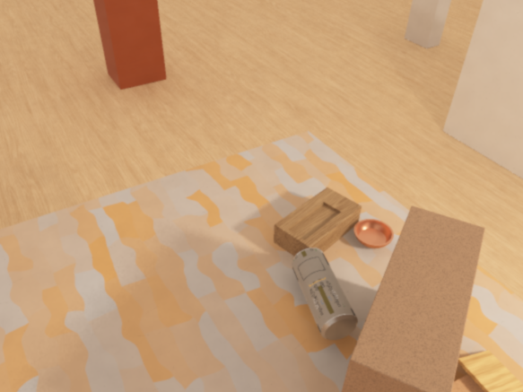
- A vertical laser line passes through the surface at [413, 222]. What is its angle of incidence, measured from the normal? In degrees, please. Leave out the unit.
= 0
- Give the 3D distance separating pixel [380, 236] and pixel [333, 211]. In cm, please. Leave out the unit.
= 9.1
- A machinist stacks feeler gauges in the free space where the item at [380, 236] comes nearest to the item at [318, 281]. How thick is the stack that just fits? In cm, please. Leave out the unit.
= 8.2
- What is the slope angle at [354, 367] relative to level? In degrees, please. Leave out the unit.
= 89
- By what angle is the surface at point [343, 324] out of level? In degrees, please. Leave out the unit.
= 89
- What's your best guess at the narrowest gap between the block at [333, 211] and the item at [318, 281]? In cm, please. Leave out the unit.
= 0.8
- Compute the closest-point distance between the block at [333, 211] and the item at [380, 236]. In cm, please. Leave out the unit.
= 0.7
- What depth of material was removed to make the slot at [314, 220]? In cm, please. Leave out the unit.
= 0.7
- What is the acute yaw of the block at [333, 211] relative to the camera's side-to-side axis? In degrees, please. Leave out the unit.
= 46
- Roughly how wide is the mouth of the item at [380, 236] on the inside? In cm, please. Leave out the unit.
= 5.9
